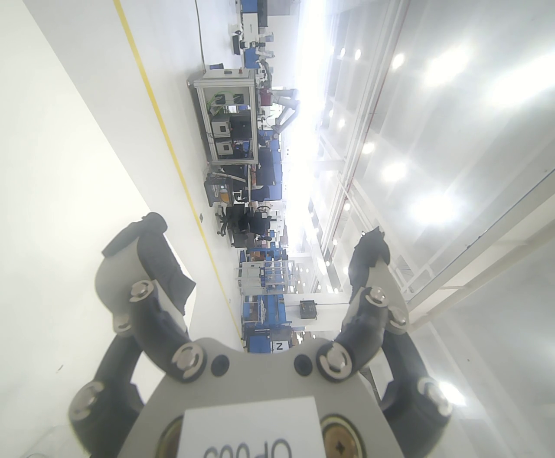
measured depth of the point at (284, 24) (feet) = 16.5
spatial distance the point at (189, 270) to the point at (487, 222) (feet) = 13.1
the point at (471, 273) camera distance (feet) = 10.0
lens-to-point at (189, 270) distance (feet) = 7.6
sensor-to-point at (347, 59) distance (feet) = 16.1
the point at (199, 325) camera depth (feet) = 8.5
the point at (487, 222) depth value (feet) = 8.7
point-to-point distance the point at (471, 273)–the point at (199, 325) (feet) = 13.8
